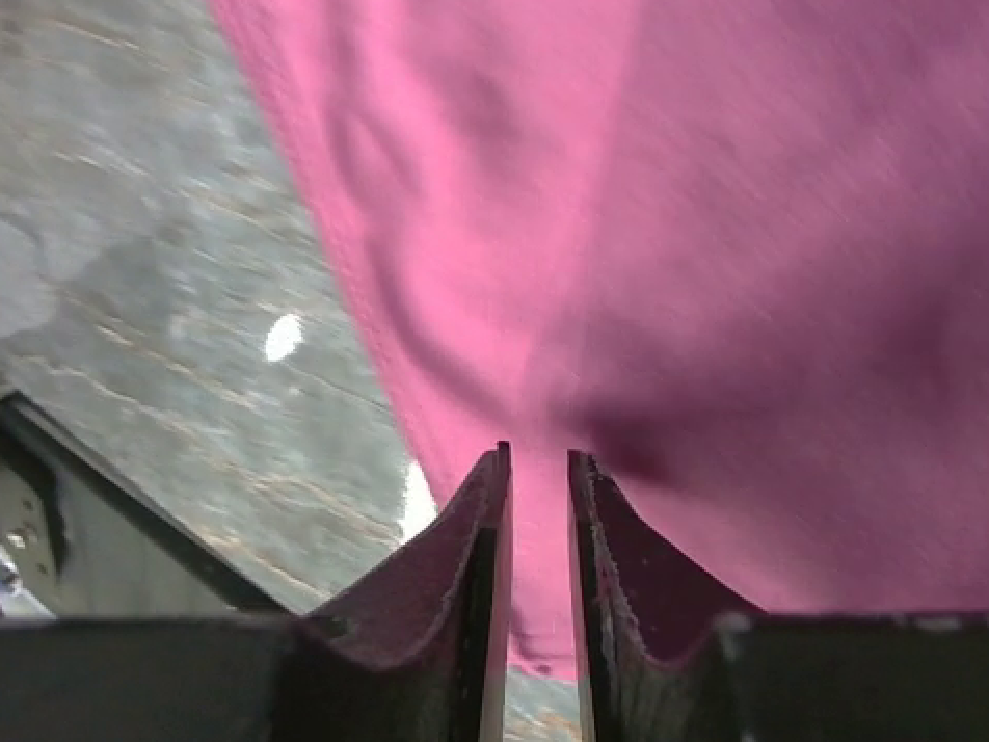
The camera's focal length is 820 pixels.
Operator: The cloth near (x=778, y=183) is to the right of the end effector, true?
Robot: Yes.
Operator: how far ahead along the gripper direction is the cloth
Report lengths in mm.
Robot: The approach depth from the fingertips to the cloth is about 15 millimetres.
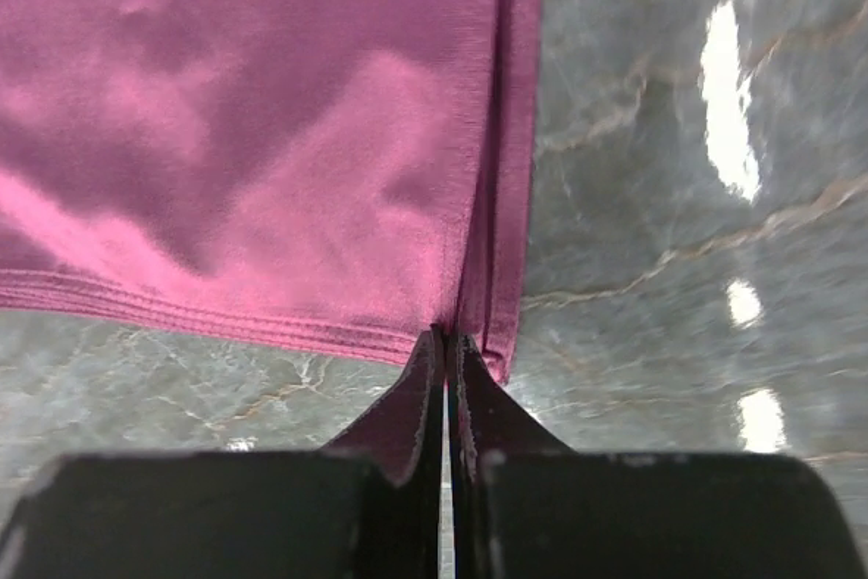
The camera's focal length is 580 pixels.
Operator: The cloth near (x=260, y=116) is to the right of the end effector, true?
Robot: No.
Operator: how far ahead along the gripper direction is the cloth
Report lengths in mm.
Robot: The approach depth from the fingertips to the cloth is about 43 millimetres.
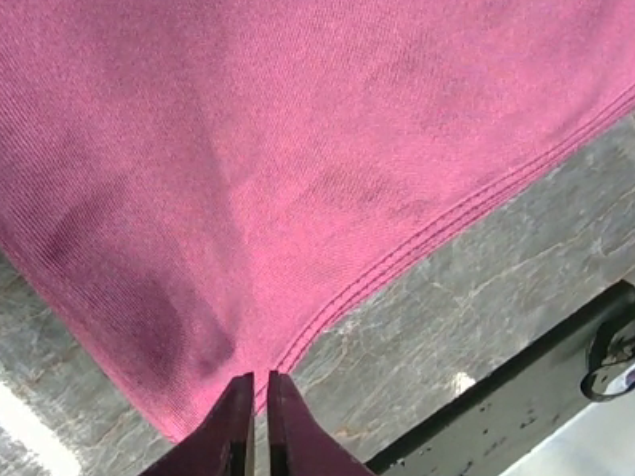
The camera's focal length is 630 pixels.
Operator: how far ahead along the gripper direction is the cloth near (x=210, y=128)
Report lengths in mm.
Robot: The approach depth from the fingertips to the cloth is about 31 millimetres.
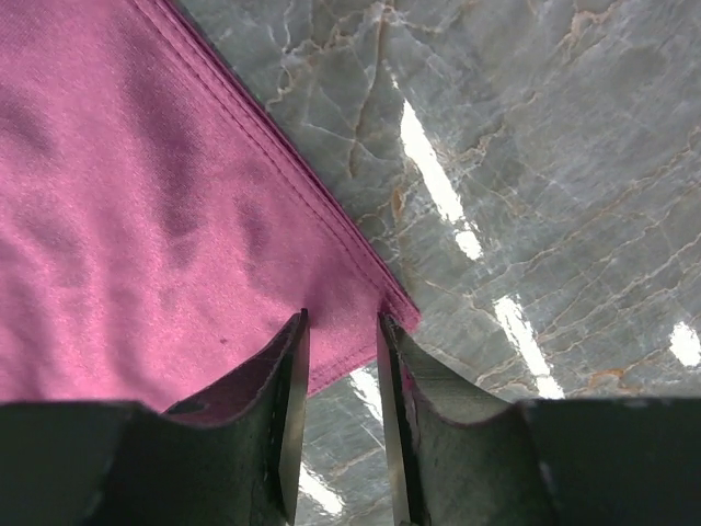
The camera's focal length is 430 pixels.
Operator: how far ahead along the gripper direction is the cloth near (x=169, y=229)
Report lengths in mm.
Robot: The approach depth from the fingertips to the cloth is about 18 millimetres.
